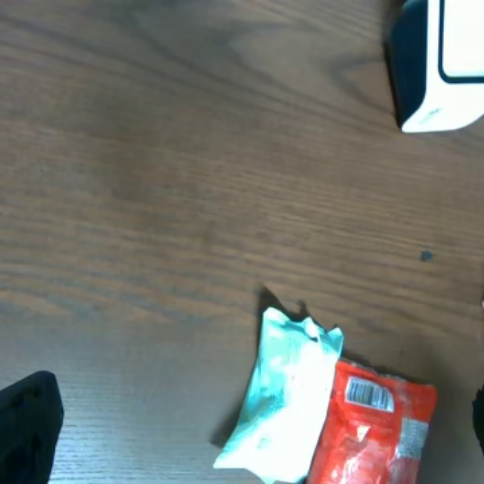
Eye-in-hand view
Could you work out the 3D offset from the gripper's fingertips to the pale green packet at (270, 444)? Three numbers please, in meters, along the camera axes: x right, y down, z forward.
0.006, 0.122, 0.241
